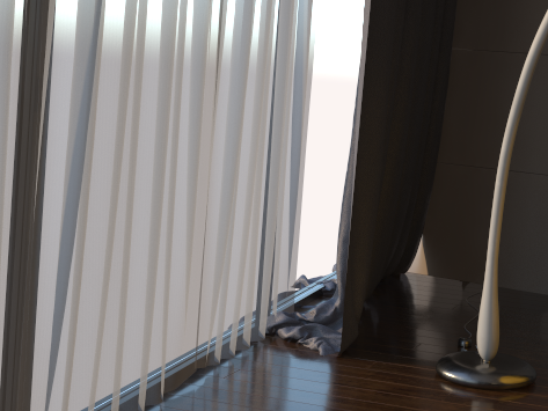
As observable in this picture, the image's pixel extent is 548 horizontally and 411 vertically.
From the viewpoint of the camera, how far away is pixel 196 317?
3.81 metres

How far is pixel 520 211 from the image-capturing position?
19.2ft

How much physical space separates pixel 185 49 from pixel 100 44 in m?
0.60

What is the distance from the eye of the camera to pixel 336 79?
5.40 meters

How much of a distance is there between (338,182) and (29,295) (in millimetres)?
3020

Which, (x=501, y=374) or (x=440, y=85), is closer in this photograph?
(x=501, y=374)

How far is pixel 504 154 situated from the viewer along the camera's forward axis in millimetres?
3911

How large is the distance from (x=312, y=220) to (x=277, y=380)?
1.48m

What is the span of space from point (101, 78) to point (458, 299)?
305 cm

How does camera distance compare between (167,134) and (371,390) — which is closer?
(167,134)

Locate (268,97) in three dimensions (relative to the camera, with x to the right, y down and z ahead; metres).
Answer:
(-0.02, -0.44, 4.21)

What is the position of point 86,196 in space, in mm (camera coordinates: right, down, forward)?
(-502, -29, 2958)

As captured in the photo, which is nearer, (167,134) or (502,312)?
(167,134)

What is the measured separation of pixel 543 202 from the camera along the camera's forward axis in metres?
5.75

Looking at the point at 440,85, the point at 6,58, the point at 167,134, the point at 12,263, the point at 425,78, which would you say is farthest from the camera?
the point at 440,85

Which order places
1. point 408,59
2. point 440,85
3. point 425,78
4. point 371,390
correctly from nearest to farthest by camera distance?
point 371,390, point 408,59, point 425,78, point 440,85

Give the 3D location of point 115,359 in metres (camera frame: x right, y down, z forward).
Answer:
(-0.46, 0.46, 3.23)

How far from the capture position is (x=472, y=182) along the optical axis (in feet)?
19.7

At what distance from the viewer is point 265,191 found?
435cm

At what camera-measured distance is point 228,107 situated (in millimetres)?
3847

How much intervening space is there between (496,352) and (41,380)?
6.14 ft

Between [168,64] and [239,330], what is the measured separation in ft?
4.49

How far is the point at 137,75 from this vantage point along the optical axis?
3.16m
